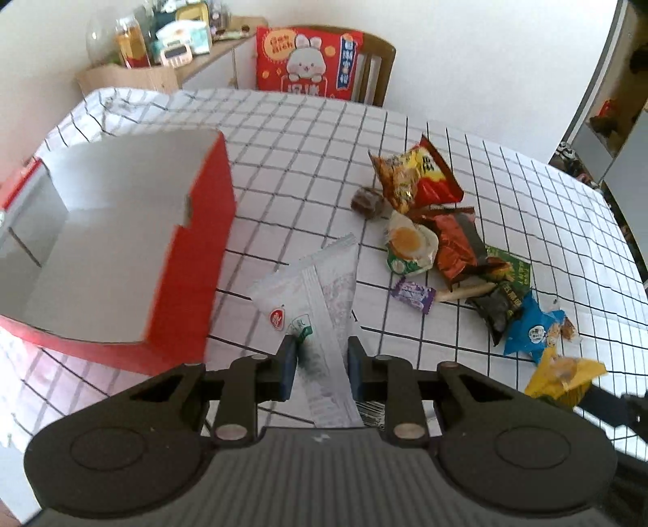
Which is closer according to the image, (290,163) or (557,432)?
(557,432)

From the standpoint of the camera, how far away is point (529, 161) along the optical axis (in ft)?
1.297

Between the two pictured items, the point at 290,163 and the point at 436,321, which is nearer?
the point at 436,321

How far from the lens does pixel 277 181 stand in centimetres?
32.0

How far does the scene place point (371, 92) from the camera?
812 mm

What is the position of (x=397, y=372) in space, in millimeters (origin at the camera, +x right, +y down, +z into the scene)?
(24, 31, 89)

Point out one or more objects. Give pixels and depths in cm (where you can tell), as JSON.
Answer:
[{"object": "open red box", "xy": [122, 243], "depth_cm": 26.4}, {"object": "white snack packet", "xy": [314, 292]}]

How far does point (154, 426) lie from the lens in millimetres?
55

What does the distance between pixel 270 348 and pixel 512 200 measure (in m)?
0.344

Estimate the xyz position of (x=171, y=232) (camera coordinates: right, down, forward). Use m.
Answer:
(-0.149, -0.040, 0.275)

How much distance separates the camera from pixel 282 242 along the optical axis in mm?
276

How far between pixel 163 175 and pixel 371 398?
0.889 feet

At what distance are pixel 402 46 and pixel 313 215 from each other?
77.3 cm

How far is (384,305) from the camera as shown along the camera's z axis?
0.246 m

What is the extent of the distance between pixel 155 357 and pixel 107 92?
54.8 centimetres

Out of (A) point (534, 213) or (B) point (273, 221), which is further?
(A) point (534, 213)

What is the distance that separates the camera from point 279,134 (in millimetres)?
373

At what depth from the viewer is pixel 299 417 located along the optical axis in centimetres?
19.2
